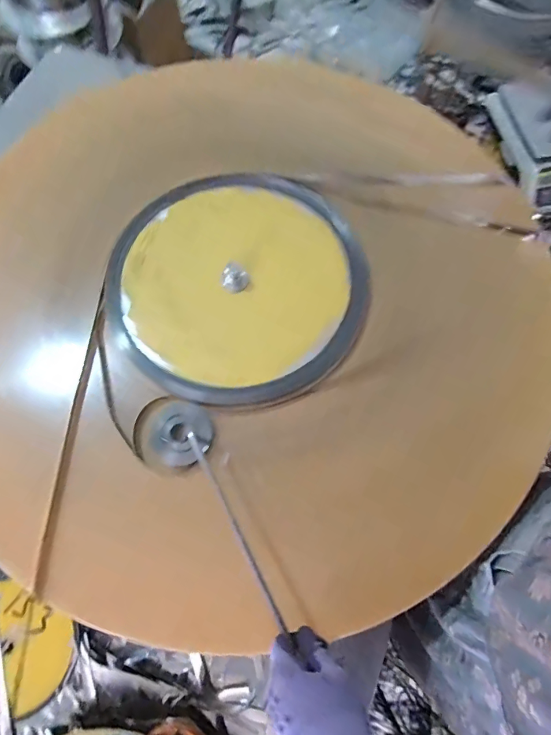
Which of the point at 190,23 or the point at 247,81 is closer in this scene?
the point at 247,81

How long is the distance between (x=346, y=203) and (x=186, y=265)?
0.243 m

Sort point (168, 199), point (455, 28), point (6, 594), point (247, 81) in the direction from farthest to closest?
point (455, 28), point (247, 81), point (168, 199), point (6, 594)

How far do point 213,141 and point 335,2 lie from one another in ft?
6.044

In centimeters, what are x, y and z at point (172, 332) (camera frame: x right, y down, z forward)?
(-13.5, -4.4, 51.8)

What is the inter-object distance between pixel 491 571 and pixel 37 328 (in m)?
0.720

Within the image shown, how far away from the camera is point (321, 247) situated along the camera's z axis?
0.539 metres

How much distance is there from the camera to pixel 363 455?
1.657 feet

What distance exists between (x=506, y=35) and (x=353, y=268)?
1015mm

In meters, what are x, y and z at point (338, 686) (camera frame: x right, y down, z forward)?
(0.047, 0.243, 0.302)

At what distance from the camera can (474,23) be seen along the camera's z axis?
3.556ft

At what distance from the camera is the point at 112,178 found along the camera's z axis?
63.7 cm

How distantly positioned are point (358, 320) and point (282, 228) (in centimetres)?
16.6

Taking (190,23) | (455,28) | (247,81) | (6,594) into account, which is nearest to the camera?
(6,594)

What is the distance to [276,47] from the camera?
1897mm

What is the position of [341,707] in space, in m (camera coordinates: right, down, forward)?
(0.046, 0.245, 0.285)

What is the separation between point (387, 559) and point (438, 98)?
1.887 m

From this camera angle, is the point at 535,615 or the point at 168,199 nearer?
the point at 535,615

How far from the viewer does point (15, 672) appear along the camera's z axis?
420 mm

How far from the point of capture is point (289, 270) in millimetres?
533

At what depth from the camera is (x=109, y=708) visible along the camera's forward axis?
428 millimetres

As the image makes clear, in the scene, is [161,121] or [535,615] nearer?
[535,615]

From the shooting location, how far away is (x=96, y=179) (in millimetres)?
633
